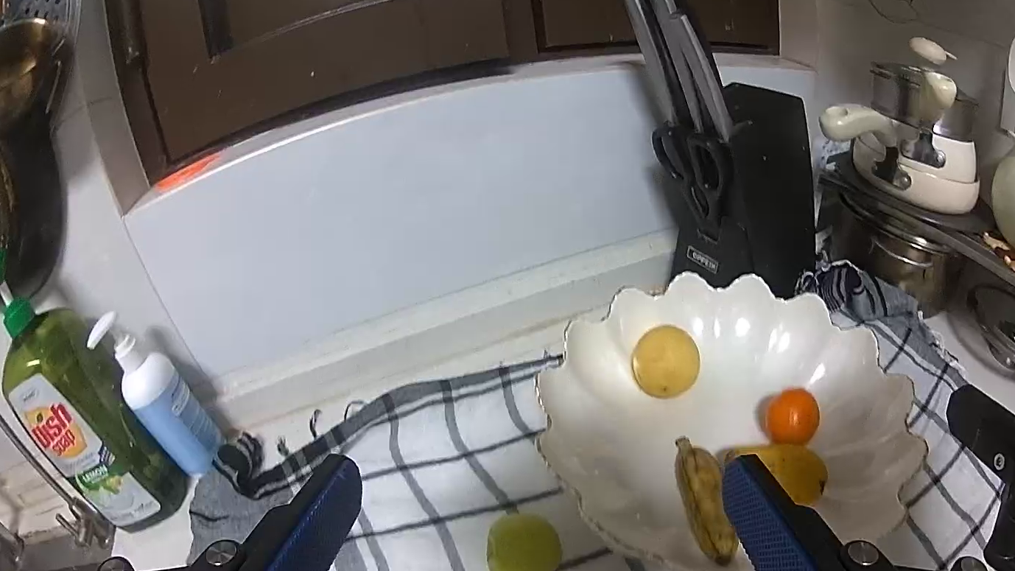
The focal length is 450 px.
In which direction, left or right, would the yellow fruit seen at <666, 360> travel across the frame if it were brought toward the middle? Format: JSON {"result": "left"}
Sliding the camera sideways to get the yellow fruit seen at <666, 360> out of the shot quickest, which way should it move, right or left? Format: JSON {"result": "left"}
